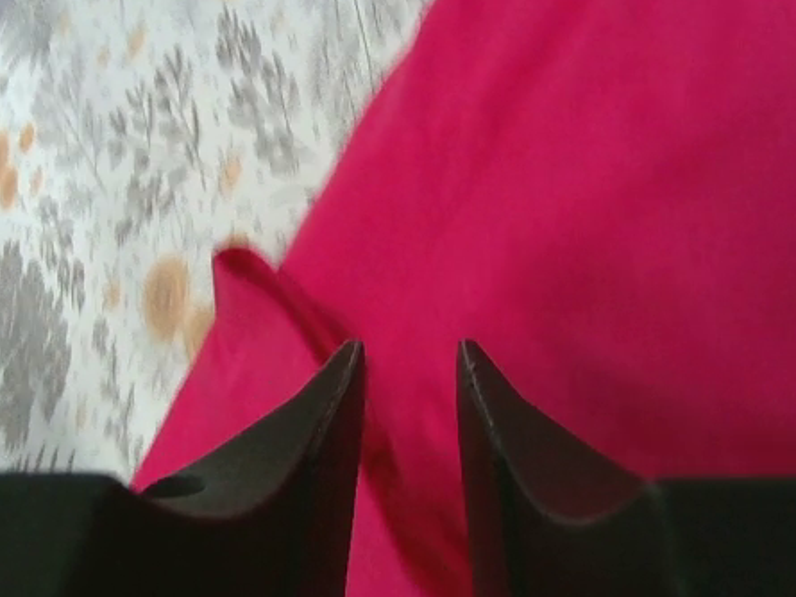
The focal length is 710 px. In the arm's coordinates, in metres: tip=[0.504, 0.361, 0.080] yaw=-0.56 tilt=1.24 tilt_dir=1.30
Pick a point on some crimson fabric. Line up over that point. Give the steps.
Crimson fabric: at (668, 158)
Spot straight below the gripper: (527, 372)
Offset right in the picture ≈ 0.043 m
Offset up in the picture ≈ 0.048 m
Picture right, in the arm's axes = (cos(yaw), sin(yaw)) = (cos(-0.56), sin(-0.56)) = (0.847, -0.531)
Picture up, in the arm's axes = (-sin(yaw), cos(yaw)) = (0.531, 0.847)
Move = offset right × picture right + offset up × picture up = 0.043 × (0.847, -0.531) + 0.048 × (0.531, 0.847) = (0.062, 0.018) m
Target = tip + move = (0.504, 0.361) + (0.062, 0.018) = (0.566, 0.379) m
Distance to move = √(0.062² + 0.018²) = 0.065 m
Lined up to begin with (within 0.02 m)? 0.065 ≥ 0.02, so no
